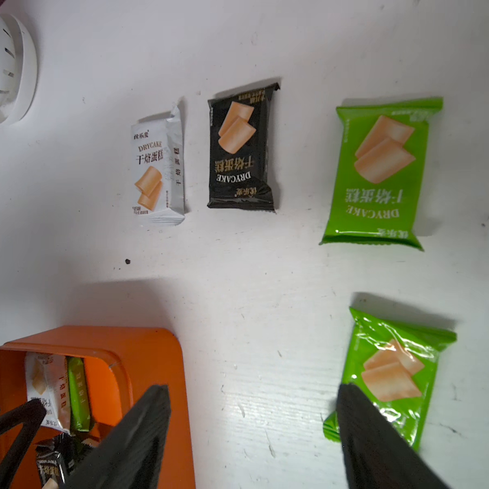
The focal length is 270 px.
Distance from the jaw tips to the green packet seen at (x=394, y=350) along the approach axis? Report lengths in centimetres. The green packet seen at (x=394, y=350) is 5 centimetres ahead.
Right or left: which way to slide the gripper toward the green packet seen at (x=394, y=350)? Easy: right.
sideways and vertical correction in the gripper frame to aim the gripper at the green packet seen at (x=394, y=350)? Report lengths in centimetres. To center the green packet seen at (x=394, y=350) on the tool axis, the gripper moves 8 centimetres right and 3 centimetres down.
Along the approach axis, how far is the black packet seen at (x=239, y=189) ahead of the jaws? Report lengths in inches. Approximately 5 inches.
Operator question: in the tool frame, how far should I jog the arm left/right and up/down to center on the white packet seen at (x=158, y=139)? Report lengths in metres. The sideways and vertical offset from the gripper's axis to the white packet seen at (x=158, y=139) is 0.07 metres left and 0.06 metres up.
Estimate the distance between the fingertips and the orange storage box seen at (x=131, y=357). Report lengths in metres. It's 0.13 metres.
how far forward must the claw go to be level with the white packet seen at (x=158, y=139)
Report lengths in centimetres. Roughly 17 centimetres ahead of the tips.
